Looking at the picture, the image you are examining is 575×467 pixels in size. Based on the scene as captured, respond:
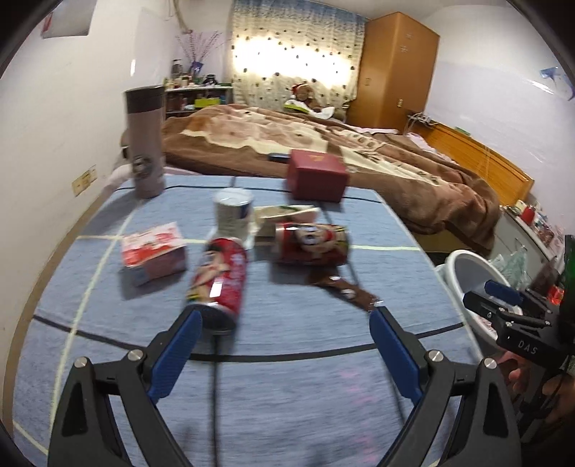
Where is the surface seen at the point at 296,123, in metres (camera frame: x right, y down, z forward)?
(0.071, -0.758, 1.188)

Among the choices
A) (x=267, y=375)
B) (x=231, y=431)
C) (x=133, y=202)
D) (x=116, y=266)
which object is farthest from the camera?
(x=133, y=202)

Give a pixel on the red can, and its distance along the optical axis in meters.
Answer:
(219,278), 0.176 meters

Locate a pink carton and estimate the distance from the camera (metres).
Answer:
(153,253), 0.199 metres

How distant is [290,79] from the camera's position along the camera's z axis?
78.16 inches

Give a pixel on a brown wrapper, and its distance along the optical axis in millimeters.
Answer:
[345, 289], 238 millimeters

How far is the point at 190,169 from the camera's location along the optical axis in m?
0.523

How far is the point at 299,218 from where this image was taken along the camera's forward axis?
27.6 centimetres

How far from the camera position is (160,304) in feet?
0.636

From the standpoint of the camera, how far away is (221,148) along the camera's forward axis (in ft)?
2.249

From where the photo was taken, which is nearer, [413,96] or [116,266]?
[116,266]

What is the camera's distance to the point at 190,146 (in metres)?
0.617

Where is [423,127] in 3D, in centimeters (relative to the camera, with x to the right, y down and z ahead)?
(130.6, -114.1, 155.7)

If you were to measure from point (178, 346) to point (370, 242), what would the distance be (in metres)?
0.308

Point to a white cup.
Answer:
(233, 216)

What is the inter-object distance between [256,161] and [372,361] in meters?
0.613

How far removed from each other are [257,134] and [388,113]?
156.6cm

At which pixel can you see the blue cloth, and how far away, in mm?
(288, 395), 151 mm

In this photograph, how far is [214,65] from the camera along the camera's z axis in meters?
1.716

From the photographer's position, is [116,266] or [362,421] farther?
[116,266]

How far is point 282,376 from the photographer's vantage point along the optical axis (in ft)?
0.536

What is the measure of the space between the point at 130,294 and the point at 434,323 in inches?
14.14
